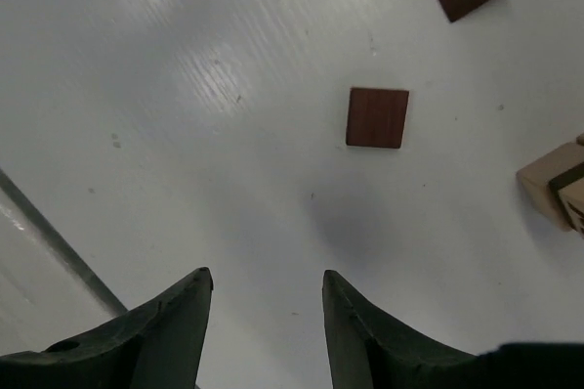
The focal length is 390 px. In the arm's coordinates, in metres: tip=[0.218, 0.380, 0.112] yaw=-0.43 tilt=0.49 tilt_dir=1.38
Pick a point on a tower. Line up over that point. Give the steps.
Tower: pixel (557, 188)
Spot straight below the gripper: (292, 197)
Gap right in the picture ≈ 0.128 m
Gap up in the picture ≈ 0.023 m
Picture right, in the arm's axes = (cos(yaw), sin(yaw)) = (cos(-0.43), sin(-0.43)) = (0.909, -0.417)
Picture up, in the arm's axes = (-sin(yaw), cos(yaw)) = (0.417, 0.909)
Move = gap right × picture right + gap up × picture up = 0.128 × (0.909, -0.417) + 0.023 × (0.417, 0.909) = (0.126, -0.032) m
Target = tip + move = (0.218, 0.380) + (0.126, -0.032) = (0.344, 0.348) m
Length of the move = √(0.126² + (-0.032)²) = 0.130 m
Already lined up (within 0.02 m)? 0.130 ≥ 0.02, so no
